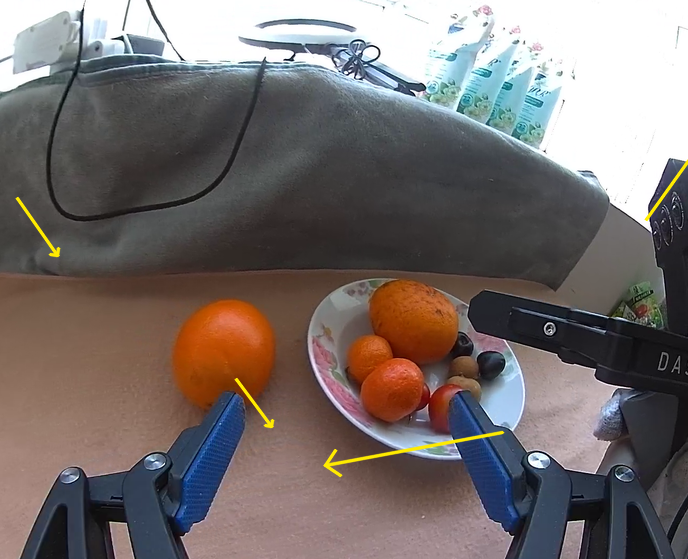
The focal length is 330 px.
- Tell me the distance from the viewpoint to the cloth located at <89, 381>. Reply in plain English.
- The camera is 171 mm from the cloth located at <89, 381>.
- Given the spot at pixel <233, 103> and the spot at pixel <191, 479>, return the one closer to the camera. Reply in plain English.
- It's the spot at pixel <191, 479>.
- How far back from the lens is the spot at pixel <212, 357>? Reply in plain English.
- It's about 164 mm away.
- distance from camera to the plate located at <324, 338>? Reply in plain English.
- The plate located at <324, 338> sits about 232 mm away.
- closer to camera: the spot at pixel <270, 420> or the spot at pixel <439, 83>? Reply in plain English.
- That would be the spot at pixel <270, 420>.
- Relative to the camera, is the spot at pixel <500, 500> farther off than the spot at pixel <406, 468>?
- no
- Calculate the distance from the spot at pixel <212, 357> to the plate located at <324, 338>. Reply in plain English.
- Approximately 89 mm.
